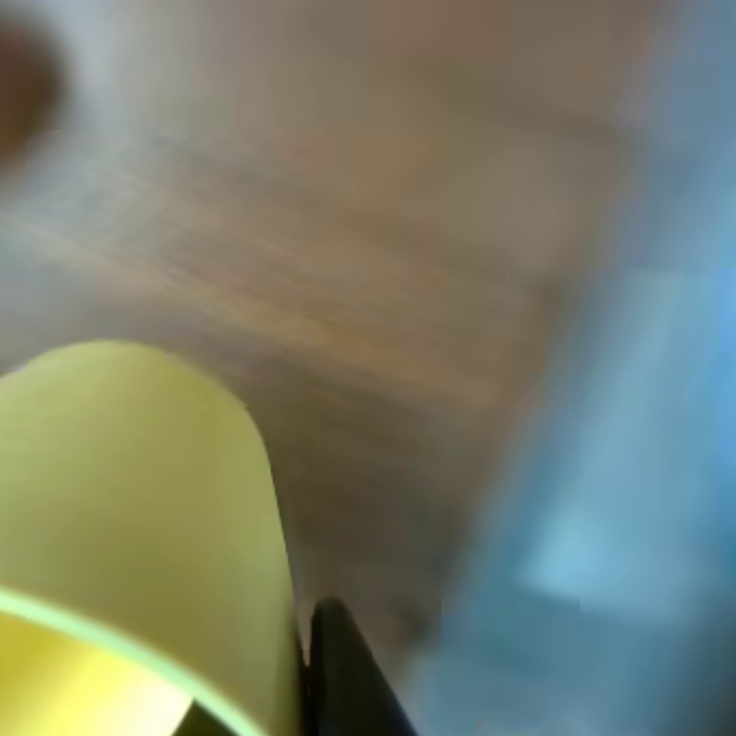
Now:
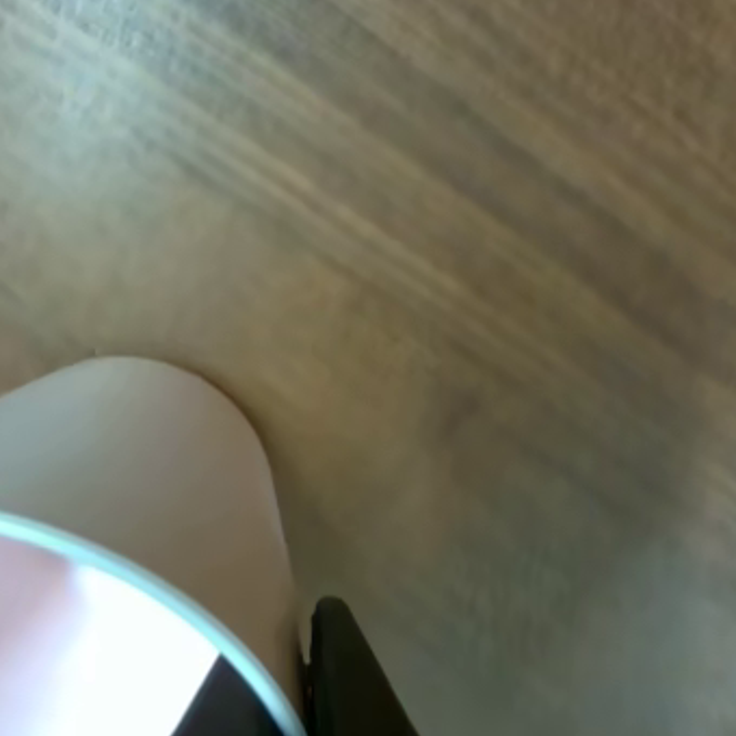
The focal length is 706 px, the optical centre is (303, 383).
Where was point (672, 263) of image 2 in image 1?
out of view
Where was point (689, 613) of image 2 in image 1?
[309, 55]
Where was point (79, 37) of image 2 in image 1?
out of view
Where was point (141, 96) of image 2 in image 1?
out of view
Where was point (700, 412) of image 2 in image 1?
out of view
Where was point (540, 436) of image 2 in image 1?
out of view
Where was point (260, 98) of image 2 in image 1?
out of view
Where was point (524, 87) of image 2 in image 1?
out of view
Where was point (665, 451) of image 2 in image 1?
out of view
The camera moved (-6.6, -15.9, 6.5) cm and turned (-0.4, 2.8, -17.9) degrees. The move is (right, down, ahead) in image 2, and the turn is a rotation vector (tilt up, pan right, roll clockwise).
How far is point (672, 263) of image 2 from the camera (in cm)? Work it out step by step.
Match in image 1: out of view, so can't triangulate
Depth by eye ≈ 14.8 cm
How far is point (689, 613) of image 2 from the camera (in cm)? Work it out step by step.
Match in image 1: (309, 55)
Lens distortion: small
Without the rotation = (309, 55) rotated by (0.4, -2.8, 17.9) degrees = (376, 62)
Disparity in y = 62 - 613 = -551 px
Pixels from centre = 62 - 383 = -321 px
Depth = (focal length * move down - pixels from centre * move ahead) / disparity = (706 * (-15.9) - (-321) * 6.5) / (-551) = (-11225.4 - (-2086.5)) / (-551) = -9138.9 / (-551) = 16.6 cm
